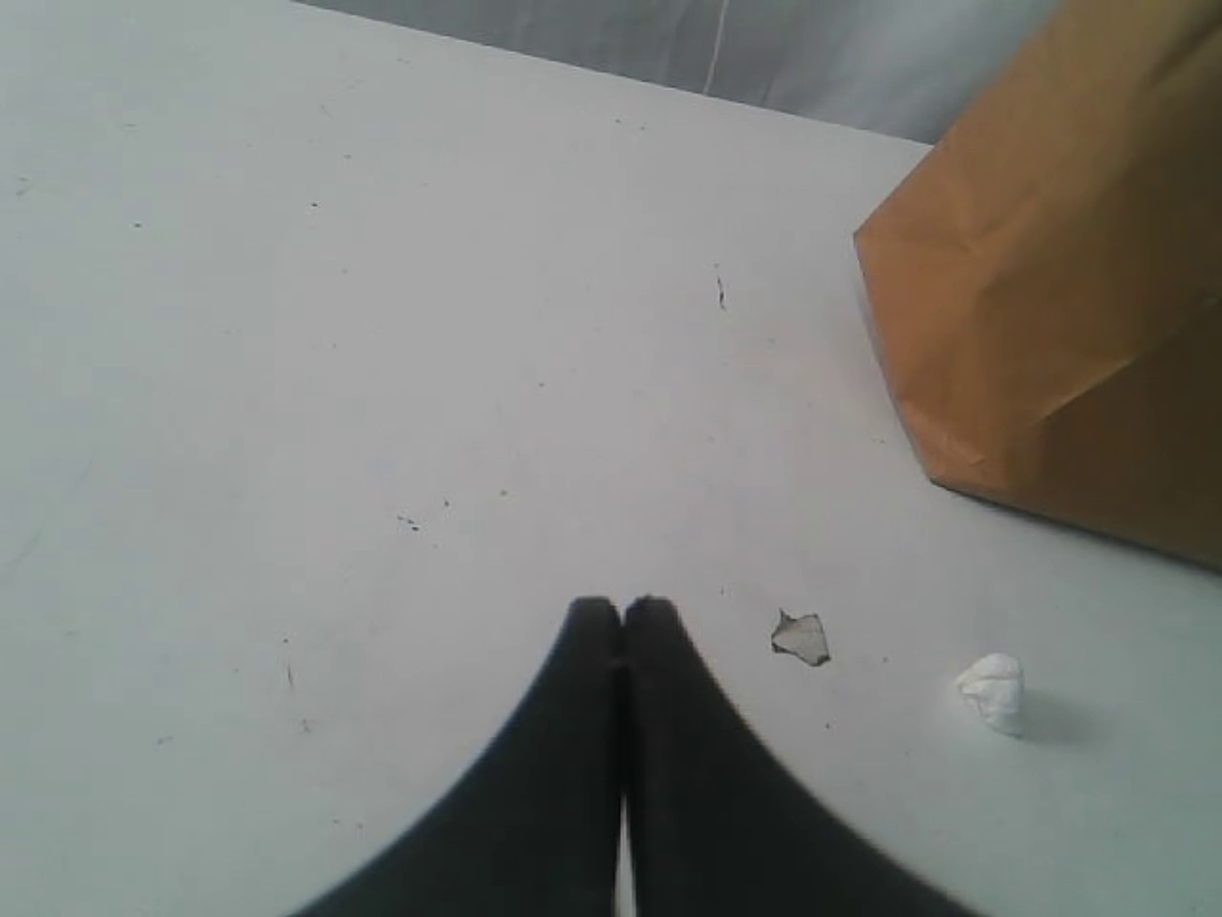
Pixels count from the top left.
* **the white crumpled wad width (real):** 1.9 cm.
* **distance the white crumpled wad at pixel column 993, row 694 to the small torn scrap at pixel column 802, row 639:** 6.1 cm.
